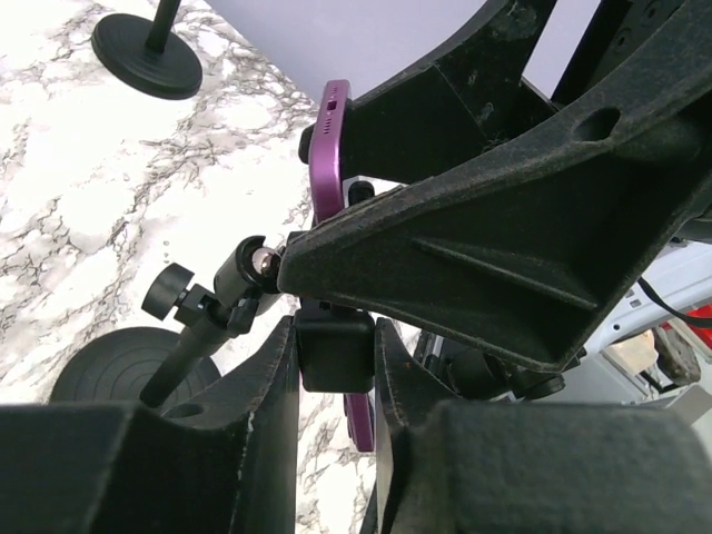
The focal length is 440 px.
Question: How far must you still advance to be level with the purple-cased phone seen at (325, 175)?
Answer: 0.5 centimeters.

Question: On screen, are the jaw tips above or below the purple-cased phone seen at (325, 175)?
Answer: Below.

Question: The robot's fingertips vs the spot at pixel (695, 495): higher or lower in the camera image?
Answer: Higher.

